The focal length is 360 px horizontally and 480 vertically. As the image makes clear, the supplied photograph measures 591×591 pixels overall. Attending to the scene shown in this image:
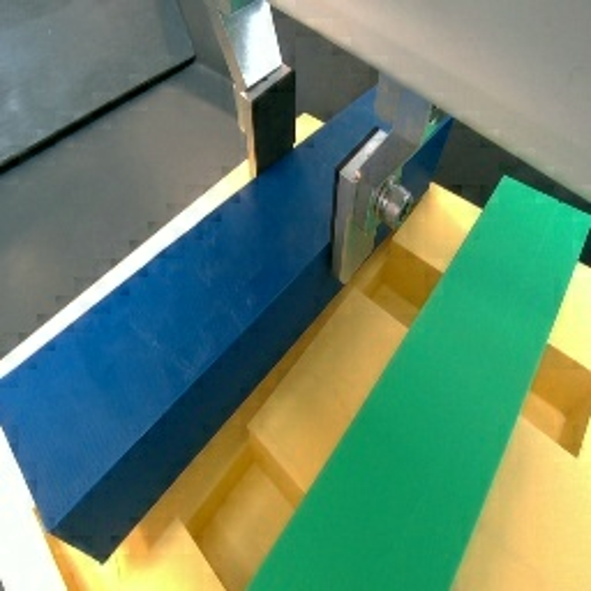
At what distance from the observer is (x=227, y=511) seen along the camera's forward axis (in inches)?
5.64

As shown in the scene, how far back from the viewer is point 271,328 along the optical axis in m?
0.135

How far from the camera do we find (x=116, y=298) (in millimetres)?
124

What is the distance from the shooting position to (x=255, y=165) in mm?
158

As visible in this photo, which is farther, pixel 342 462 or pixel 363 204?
pixel 363 204

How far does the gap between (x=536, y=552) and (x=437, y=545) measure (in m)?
0.048

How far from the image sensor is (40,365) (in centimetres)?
11.0

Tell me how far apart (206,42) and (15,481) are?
375 mm

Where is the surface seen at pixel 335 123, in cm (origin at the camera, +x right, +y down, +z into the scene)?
(2.4, -6.5, 18.1)

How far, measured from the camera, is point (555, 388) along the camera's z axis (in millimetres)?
157

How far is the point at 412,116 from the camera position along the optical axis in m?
0.112

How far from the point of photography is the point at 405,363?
0.115 m

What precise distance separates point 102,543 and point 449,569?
0.099 metres

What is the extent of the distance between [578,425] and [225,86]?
37.2 cm

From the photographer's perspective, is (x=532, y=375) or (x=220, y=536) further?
(x=220, y=536)

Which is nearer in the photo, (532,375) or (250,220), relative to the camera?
(532,375)

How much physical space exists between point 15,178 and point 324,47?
0.285 m

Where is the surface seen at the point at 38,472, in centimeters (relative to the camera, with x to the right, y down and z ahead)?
(-6.7, 3.6, 9.5)

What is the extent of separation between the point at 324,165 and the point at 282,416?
0.086 meters

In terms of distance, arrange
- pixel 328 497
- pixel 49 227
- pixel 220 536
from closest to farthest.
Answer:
pixel 328 497
pixel 220 536
pixel 49 227

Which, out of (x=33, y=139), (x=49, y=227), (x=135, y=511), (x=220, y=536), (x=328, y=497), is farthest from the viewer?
(x=33, y=139)

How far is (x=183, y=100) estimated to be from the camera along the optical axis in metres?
0.377

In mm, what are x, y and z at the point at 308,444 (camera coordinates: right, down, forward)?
(7, 41, 131)
